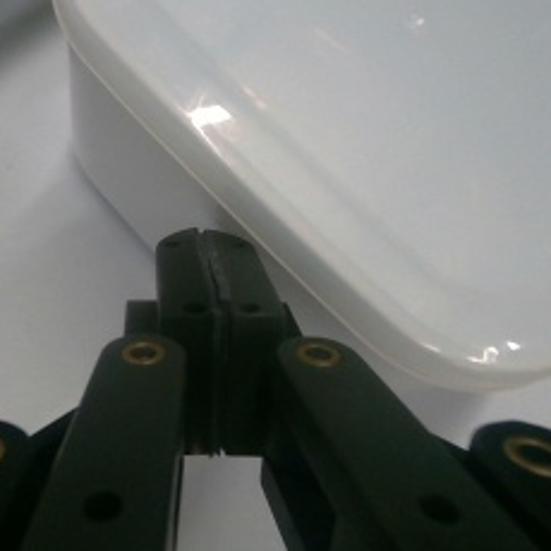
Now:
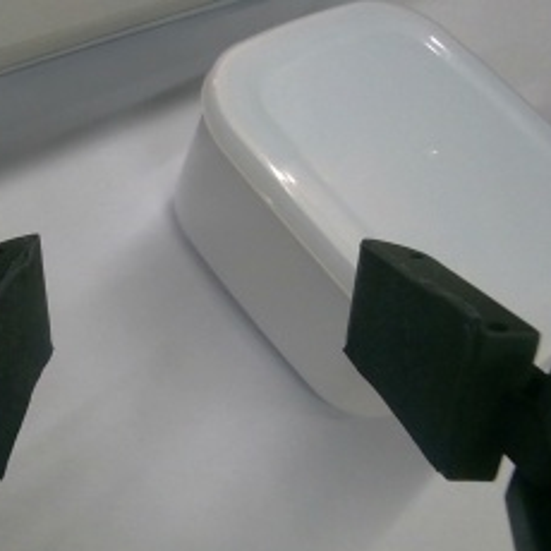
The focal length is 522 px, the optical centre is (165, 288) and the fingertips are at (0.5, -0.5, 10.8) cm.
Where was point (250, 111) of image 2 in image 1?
[141, 10]
